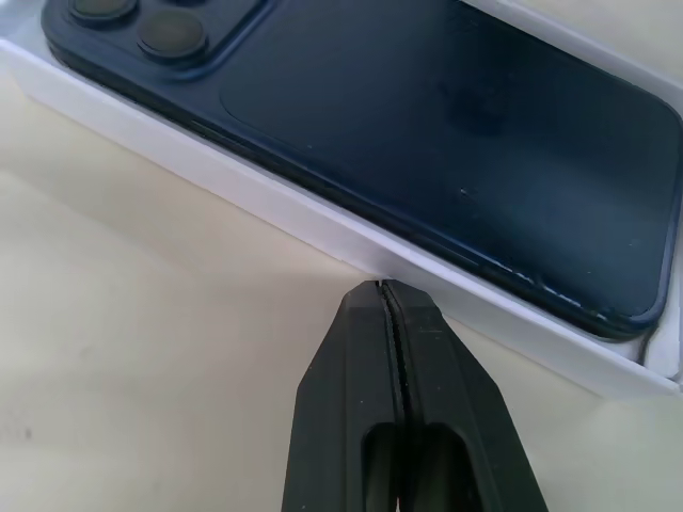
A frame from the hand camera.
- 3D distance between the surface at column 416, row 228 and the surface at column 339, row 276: 2.6 cm.
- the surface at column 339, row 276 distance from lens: 10.5 cm.
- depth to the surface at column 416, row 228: 8.8 cm.
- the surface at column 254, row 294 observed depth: 10.3 cm.
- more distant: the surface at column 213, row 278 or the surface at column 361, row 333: The surface at column 213, row 278.
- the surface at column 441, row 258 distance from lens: 8.9 cm.
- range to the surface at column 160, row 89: 8.9 cm.
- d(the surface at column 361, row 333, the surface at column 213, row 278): 4.8 cm.
